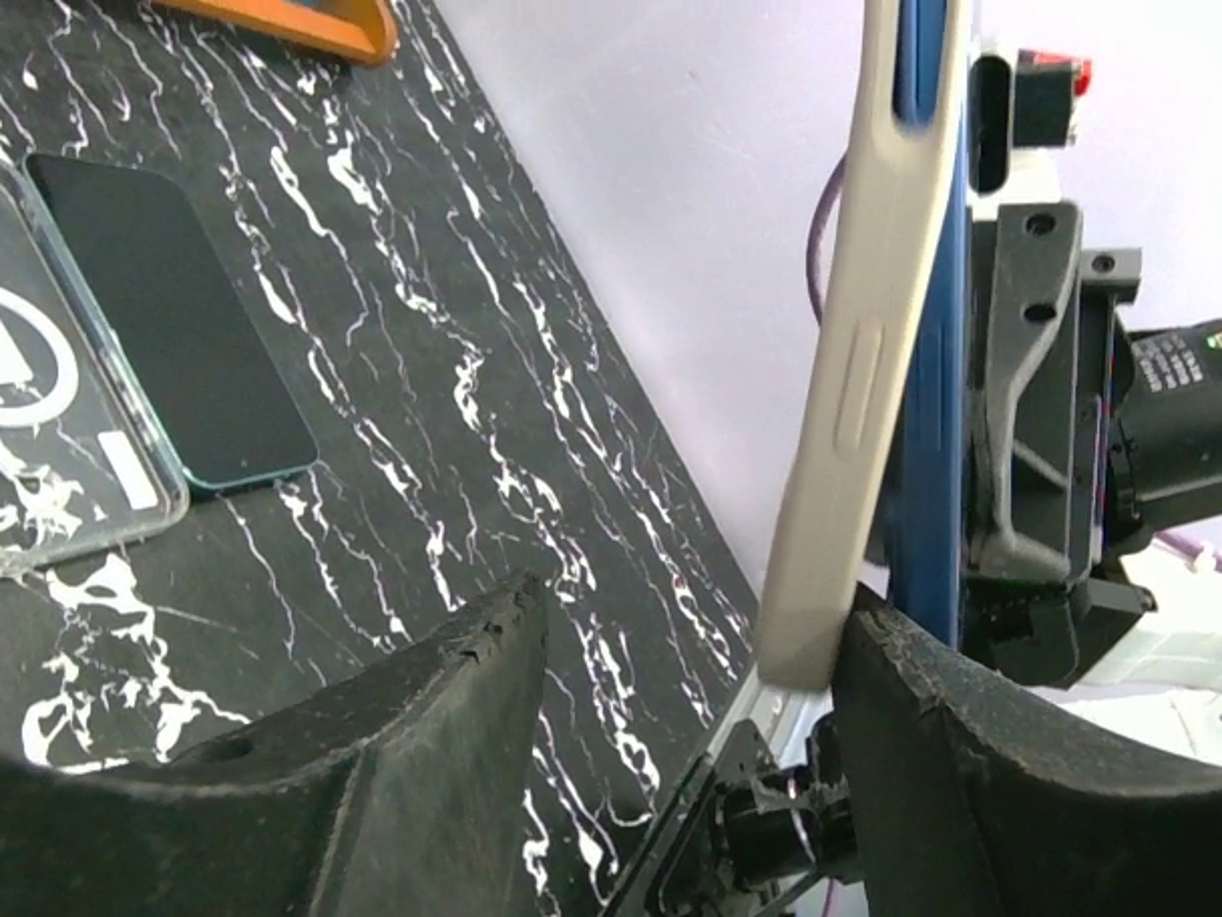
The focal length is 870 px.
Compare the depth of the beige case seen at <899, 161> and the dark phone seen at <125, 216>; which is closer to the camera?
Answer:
The nearer one is the beige case.
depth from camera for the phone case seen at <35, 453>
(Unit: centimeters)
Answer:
Close to 28.8 centimeters.
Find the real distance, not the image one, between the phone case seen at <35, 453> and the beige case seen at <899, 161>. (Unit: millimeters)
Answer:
It's about 309 millimeters.
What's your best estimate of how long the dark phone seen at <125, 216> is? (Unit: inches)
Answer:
I make the dark phone seen at <125, 216> about 5.8 inches.
